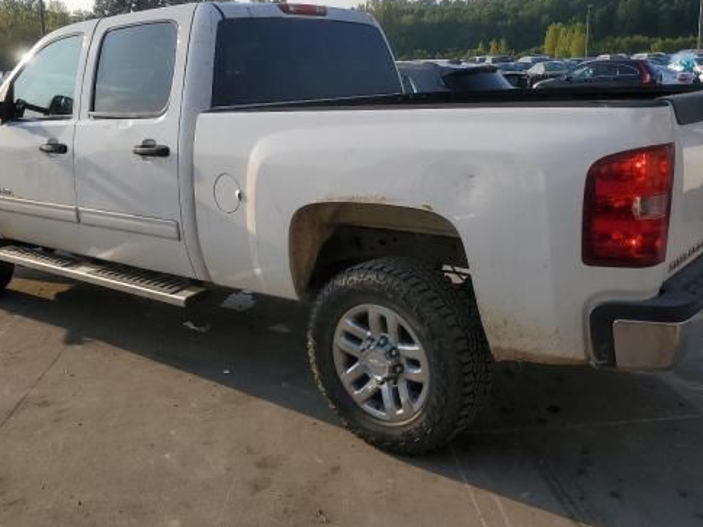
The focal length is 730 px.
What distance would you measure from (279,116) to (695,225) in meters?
1.76

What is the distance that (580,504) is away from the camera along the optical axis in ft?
9.57

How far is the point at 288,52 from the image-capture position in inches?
164

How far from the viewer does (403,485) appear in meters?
3.08

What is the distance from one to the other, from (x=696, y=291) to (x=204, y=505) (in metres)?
2.08

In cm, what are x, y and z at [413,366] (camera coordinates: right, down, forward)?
(26, 44, 314)

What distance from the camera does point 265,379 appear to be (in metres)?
4.19

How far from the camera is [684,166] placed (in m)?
2.54

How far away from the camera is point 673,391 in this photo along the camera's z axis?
3885 mm

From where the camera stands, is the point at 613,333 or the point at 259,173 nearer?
the point at 613,333

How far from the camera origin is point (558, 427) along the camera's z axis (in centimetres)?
353

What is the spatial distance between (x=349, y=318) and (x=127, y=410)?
141cm

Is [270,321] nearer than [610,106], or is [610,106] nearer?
[610,106]

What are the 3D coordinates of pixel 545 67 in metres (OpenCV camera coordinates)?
(9.08, -9.18, 33.78)

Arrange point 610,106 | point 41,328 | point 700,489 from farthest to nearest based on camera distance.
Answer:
point 41,328
point 700,489
point 610,106

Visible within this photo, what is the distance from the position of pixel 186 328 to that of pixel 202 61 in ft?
6.66

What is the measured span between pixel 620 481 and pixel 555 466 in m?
0.27

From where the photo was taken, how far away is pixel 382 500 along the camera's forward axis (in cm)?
299

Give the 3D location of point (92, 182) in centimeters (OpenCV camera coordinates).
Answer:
(-149, -47, 418)

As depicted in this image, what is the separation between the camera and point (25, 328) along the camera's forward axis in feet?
16.7

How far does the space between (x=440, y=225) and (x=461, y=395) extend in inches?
27.4

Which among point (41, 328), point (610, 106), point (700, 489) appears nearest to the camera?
point (610, 106)
